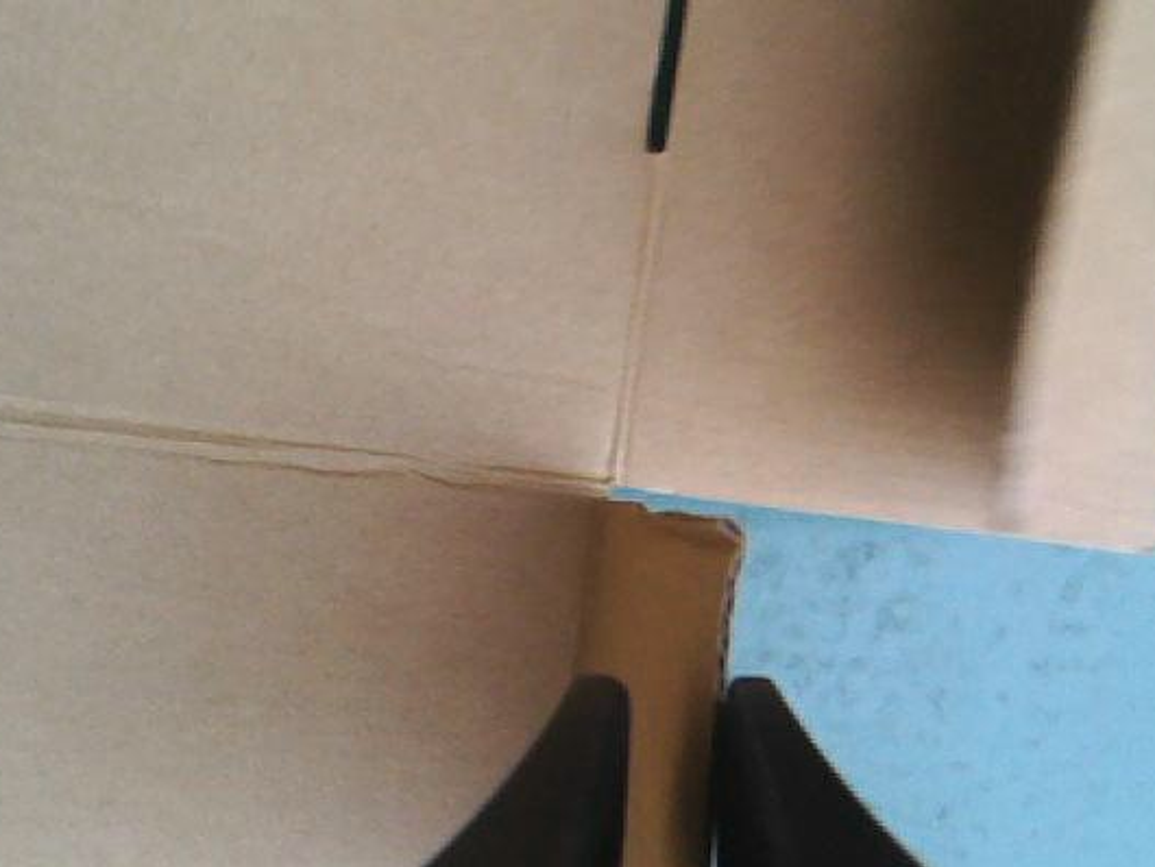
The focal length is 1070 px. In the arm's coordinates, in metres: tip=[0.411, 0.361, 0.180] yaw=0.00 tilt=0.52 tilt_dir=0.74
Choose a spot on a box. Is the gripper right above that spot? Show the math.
Box: pixel (347, 292)
Where the gripper would land: (501, 640)
Offset right in the picture ≈ -0.027 m
Offset up in the picture ≈ 0.060 m
Picture right, in the arm's axes = (cos(yaw), sin(yaw)) = (cos(0.00), sin(0.00)) = (1.000, 0.000)
Picture up, in the arm's axes = (-sin(yaw), cos(yaw)) = (0.000, 1.000)
Move = offset right · picture right + offset up · picture up = -0.027 · (1.000, 0.000) + 0.060 · (0.000, 1.000) = (-0.027, 0.060) m
Target = tip + move = (0.411, 0.361) + (-0.027, 0.060) = (0.384, 0.421) m
Distance to move = √((-0.027)² + 0.060²) = 0.066 m
Lined up (within 0.02 m)? 0.066 ≥ 0.02, so no
